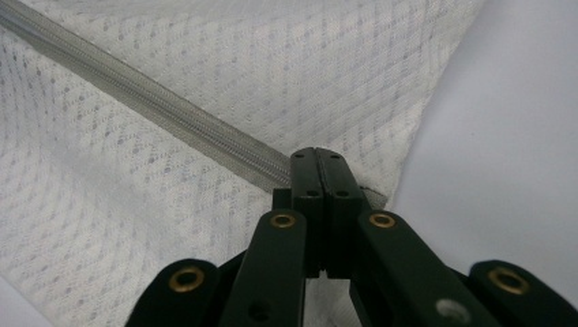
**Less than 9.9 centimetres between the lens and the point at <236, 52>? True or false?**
False

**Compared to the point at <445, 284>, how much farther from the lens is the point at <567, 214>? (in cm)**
5.0 centimetres

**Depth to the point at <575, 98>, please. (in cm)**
11.9 centimetres

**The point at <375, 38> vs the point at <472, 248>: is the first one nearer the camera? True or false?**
False

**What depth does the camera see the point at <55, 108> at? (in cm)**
13.9 centimetres

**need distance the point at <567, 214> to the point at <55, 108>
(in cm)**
21.3 centimetres

